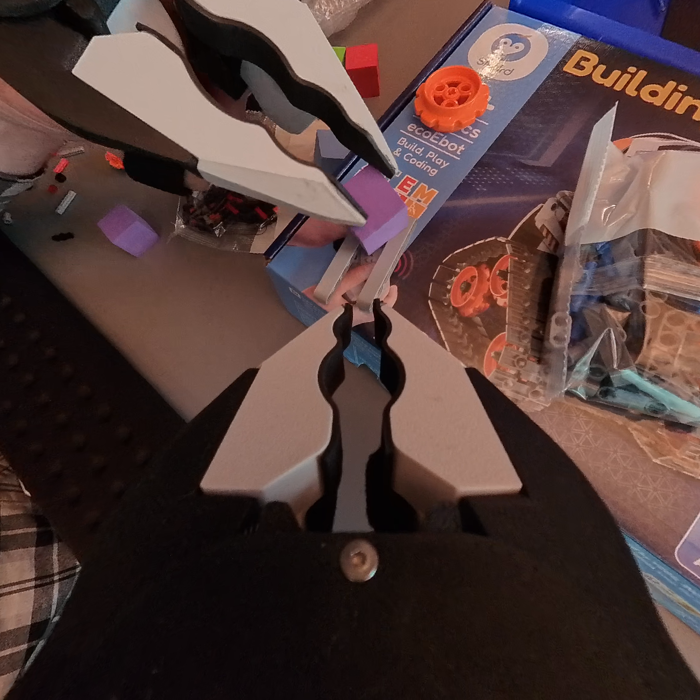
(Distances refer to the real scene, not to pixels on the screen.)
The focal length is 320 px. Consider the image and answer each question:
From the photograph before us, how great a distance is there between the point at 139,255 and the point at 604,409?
0.33 m

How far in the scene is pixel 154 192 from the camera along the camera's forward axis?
28.3cm

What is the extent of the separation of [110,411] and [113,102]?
0.614ft

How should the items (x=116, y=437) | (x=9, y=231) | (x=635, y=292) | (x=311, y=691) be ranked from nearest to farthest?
(x=311, y=691) < (x=635, y=292) < (x=116, y=437) < (x=9, y=231)

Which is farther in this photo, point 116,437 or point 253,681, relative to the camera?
point 116,437

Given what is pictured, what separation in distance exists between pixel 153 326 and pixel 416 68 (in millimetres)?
303

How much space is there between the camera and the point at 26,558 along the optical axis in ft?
0.81

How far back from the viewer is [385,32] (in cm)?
27.4

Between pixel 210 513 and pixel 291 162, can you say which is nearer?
pixel 210 513

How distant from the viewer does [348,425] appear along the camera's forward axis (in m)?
0.21

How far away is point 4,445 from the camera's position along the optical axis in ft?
0.76

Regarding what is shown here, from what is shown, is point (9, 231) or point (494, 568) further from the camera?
point (9, 231)

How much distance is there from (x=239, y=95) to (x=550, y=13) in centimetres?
20.6

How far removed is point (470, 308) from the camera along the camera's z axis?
0.15m

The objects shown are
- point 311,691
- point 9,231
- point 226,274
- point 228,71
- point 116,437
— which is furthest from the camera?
point 9,231

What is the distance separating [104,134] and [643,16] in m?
0.38

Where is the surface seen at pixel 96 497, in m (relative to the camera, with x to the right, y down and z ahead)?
(-0.156, 0.091, 0.212)

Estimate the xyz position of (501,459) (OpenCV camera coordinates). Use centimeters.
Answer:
(3.3, 2.3, 6.9)

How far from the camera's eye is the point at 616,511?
4.97 inches

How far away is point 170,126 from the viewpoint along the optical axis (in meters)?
0.11

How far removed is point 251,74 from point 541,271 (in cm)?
15.6

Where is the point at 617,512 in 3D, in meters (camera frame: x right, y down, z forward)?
(0.106, 0.064, 0.126)

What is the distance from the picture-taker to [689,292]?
107mm
